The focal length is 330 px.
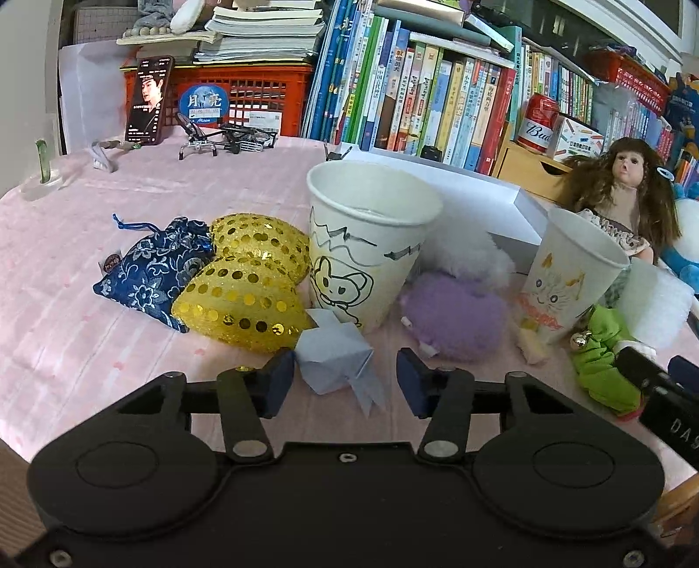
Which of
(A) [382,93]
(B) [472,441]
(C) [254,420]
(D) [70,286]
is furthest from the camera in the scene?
(A) [382,93]

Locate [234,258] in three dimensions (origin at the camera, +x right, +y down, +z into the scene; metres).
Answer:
(-0.066, -0.010, 0.184)

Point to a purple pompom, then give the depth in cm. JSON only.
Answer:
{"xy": [455, 319], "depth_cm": 18.9}

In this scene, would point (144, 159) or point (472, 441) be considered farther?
point (144, 159)

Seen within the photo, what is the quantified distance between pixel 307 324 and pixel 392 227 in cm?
7.2

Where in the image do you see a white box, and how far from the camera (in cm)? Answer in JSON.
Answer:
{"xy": [476, 201], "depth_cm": 43.7}

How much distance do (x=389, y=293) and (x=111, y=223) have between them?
269 millimetres

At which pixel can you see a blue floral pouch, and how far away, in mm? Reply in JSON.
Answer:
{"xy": [153, 269], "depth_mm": 178}

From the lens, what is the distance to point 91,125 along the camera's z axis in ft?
1.333

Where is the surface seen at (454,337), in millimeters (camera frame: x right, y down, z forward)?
(64, 37, 186)

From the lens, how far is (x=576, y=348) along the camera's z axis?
0.198 metres

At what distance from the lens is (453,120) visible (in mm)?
554

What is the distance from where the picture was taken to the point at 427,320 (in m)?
0.193

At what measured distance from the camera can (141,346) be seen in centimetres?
16.1

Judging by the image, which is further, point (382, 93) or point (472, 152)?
point (472, 152)

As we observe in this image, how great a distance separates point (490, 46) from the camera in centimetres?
45.0

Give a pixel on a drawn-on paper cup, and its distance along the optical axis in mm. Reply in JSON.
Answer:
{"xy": [365, 243], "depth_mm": 154}

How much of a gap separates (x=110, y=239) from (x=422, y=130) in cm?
54.5

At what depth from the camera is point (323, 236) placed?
164mm

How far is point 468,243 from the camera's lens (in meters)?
0.212

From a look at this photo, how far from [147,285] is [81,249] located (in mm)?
121

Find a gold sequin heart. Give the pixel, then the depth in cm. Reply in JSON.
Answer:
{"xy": [245, 280], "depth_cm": 17.2}
